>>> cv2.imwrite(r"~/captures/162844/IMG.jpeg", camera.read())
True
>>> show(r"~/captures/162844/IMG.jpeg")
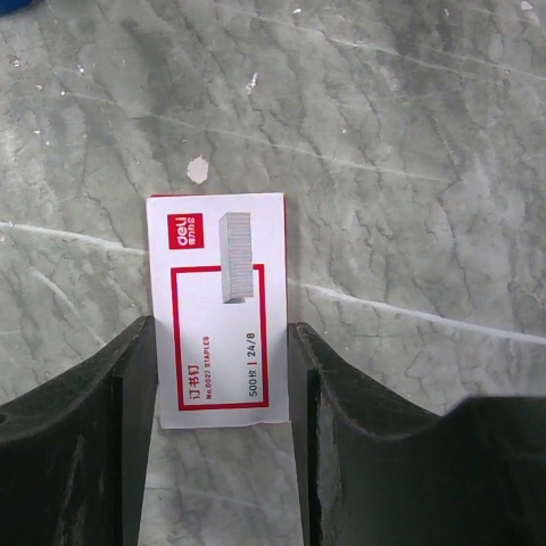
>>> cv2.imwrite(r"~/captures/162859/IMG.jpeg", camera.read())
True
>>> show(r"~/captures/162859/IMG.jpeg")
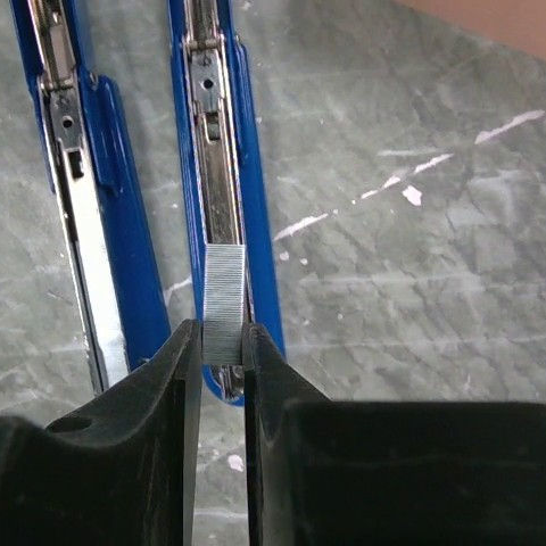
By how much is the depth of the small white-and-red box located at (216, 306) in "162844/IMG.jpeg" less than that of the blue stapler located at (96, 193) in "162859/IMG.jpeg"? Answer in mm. 46mm.
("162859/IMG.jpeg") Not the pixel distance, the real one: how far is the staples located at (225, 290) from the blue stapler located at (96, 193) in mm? About 73mm.
